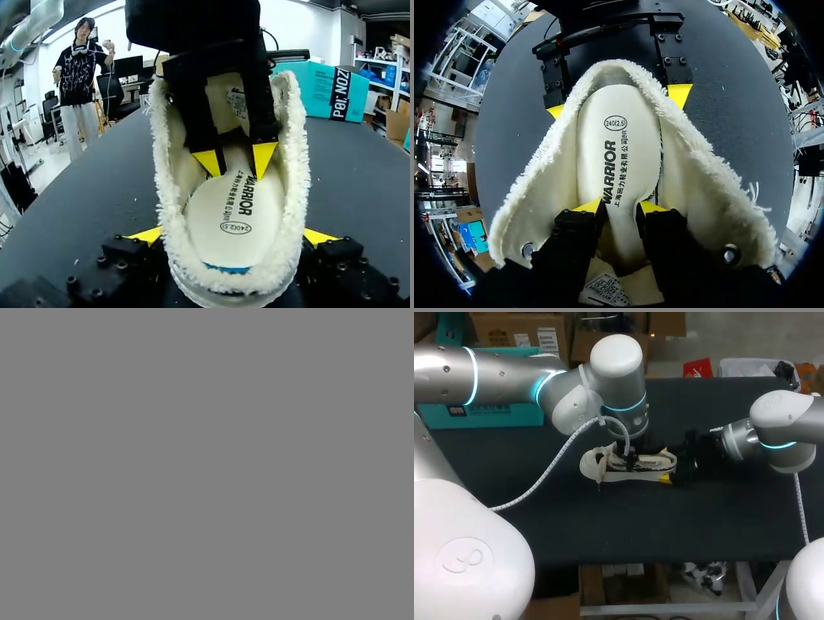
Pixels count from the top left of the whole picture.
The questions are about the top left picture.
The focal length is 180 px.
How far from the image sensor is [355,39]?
7.121 feet

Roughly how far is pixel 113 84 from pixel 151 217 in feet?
8.439

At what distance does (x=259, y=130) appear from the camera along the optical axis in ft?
0.426

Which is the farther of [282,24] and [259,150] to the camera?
[282,24]

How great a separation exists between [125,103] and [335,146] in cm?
264.9

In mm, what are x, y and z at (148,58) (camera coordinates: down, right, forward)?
(-1733, -1070, 2799)

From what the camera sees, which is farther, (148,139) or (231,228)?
(148,139)

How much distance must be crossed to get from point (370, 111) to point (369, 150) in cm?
183.8

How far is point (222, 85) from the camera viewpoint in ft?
0.452

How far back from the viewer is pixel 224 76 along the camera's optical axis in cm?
13.2

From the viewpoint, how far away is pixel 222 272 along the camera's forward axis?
0.060 meters

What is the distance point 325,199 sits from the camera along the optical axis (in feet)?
0.451

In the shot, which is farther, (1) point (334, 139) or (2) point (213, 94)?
(1) point (334, 139)

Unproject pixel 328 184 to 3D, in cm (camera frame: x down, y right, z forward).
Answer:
(3.3, 13.1, 15.5)

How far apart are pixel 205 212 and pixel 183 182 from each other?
28 millimetres

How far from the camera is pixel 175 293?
0.077m

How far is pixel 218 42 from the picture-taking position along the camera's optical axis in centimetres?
10.3

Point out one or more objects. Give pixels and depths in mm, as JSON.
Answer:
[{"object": "shoe", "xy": [169, 200], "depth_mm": 90}, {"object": "insole", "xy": [236, 208], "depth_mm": 102}, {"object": "teal shoebox", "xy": [329, 89], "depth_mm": 347}]
